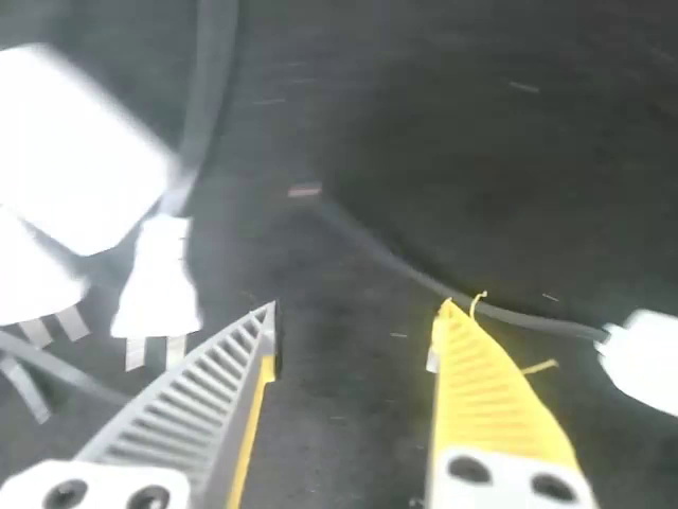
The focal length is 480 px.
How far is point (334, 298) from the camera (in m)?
0.17
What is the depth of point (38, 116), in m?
0.13
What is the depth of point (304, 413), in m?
0.19
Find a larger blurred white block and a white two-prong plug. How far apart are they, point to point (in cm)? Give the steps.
Larger blurred white block: at (75, 147), depth: about 13.9 cm
White two-prong plug: at (158, 293), depth: about 15.7 cm
Difference in the image plane: about 4.7 cm
Depth difference = 15.7 - 13.9 = 1.8 cm
Total distance = sqrt(difference in the image plane^2 + depth difference^2) = sqrt(4.7^2 + 1.8^2) = 5.0 cm
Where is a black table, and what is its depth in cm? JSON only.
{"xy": [477, 158], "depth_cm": 14.5}
